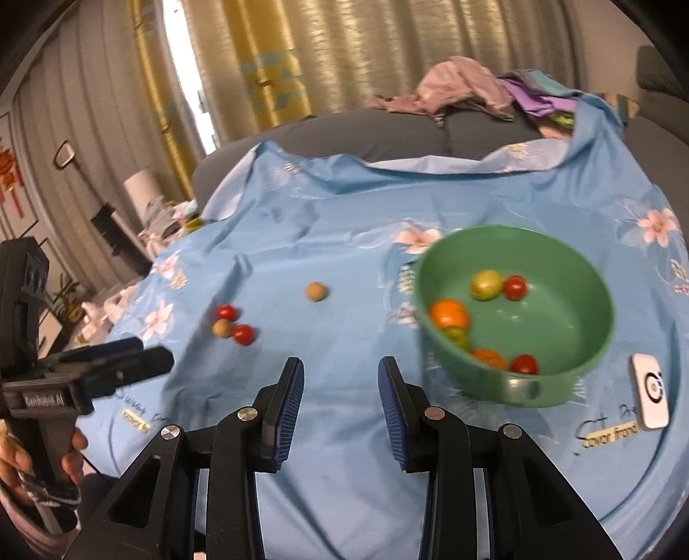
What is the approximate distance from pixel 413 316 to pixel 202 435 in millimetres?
219

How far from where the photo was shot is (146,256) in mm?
1208

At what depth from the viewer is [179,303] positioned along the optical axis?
411 millimetres

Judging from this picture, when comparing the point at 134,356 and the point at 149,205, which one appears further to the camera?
the point at 149,205

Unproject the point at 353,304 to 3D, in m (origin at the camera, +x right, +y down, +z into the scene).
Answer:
(0.012, 0.011, 0.336)

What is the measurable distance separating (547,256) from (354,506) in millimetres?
319

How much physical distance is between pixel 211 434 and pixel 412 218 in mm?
455

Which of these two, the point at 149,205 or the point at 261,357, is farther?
the point at 149,205

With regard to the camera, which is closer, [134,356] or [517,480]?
[517,480]

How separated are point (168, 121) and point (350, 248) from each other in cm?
118.3

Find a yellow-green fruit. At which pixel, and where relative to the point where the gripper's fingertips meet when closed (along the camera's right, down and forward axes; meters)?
(487,284), offset (0.163, -0.049, 0.144)

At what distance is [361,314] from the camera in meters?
0.320

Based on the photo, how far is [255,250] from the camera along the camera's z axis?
0.445 metres

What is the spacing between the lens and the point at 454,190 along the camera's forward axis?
1.697 feet

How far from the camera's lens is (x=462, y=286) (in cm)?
29.7

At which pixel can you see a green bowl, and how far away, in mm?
(556, 388), 122 mm

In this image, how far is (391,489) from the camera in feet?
0.532

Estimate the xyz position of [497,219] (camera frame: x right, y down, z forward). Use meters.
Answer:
(0.274, -0.135, 0.403)

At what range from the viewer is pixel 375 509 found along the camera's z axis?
0.505 feet
